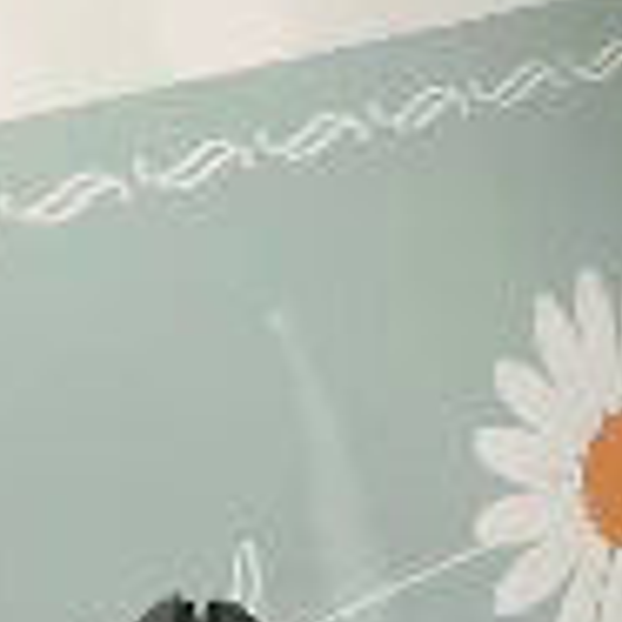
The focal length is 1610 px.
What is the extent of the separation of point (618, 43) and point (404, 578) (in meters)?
0.158

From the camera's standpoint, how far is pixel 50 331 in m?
0.338

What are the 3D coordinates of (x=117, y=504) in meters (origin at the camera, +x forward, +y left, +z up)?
(0.346, 0.042, -0.042)

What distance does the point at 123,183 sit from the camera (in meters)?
0.349

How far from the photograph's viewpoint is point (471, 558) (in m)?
0.409

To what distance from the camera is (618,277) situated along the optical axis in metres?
0.443

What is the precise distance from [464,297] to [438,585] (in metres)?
0.073

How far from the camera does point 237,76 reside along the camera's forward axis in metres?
0.368

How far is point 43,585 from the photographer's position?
0.335 meters

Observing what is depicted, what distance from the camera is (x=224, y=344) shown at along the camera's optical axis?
1.196 feet

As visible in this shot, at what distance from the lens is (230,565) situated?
1.195 feet

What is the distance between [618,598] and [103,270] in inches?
7.21

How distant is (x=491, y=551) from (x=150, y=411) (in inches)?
4.32

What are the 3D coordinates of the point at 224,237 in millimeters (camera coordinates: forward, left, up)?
(365, 20, 17)

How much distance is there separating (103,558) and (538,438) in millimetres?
133

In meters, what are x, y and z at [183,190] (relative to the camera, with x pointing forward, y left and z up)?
(0.359, 0.028, 0.027)

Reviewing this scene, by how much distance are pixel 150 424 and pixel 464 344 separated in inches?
3.72

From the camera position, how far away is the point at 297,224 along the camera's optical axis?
378 mm
